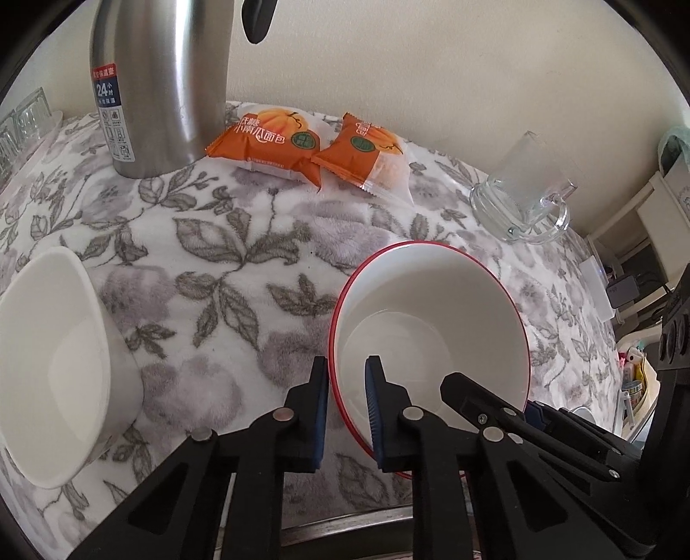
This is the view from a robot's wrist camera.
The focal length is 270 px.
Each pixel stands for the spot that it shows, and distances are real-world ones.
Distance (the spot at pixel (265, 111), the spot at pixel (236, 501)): 244 mm
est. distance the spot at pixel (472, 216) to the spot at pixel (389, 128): 176 mm
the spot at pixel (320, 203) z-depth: 197 mm
